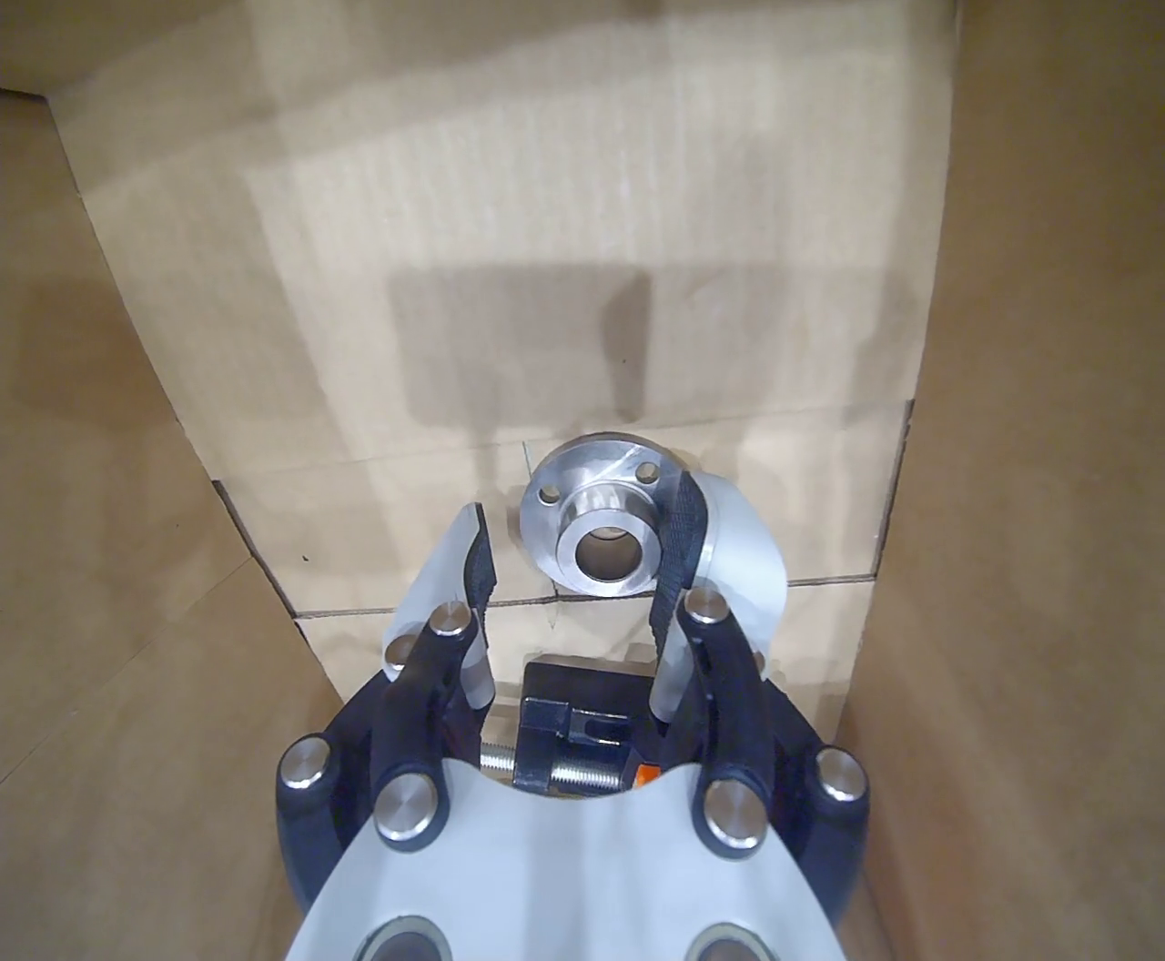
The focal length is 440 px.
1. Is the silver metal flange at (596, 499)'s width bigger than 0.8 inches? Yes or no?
Yes.
